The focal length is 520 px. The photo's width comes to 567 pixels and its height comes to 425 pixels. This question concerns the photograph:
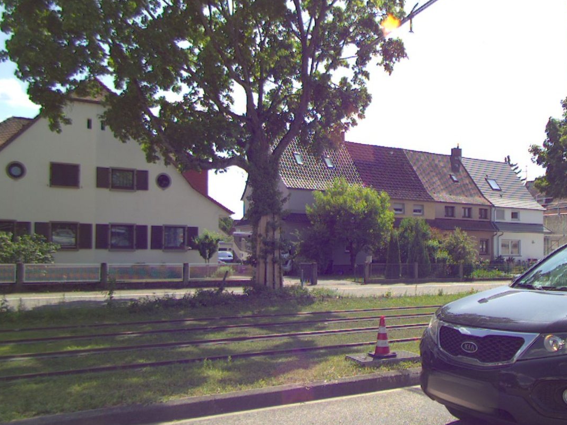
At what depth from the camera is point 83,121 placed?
2742cm

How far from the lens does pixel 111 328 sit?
403 inches

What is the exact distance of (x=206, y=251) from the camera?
2771cm

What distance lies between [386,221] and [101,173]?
16404 millimetres

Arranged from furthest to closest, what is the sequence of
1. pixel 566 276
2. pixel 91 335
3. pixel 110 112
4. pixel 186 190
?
pixel 186 190, pixel 110 112, pixel 91 335, pixel 566 276

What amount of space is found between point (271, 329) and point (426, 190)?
33943mm

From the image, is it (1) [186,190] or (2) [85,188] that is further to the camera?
(1) [186,190]

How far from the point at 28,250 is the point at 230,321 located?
14497 millimetres

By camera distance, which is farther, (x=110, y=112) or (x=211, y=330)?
(x=110, y=112)

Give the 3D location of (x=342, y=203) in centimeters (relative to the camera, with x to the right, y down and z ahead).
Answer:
(372, -55, 3228)

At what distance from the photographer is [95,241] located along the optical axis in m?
27.2

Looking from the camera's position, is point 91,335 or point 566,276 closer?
point 566,276

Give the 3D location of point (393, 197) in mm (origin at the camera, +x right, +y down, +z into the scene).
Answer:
(8512, -1125, 39662)

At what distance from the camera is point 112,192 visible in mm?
27714

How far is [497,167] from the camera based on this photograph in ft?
161

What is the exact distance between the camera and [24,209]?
85.9ft

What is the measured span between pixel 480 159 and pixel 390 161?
11.6 metres

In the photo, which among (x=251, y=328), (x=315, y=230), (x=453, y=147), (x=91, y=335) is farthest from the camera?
(x=453, y=147)

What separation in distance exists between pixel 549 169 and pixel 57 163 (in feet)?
76.5

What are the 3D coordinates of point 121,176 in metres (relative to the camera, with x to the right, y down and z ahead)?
(-8.25, -1.73, 28.37)

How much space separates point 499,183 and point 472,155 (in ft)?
12.4

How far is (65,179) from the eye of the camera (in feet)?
88.2

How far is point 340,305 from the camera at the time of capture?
13867mm
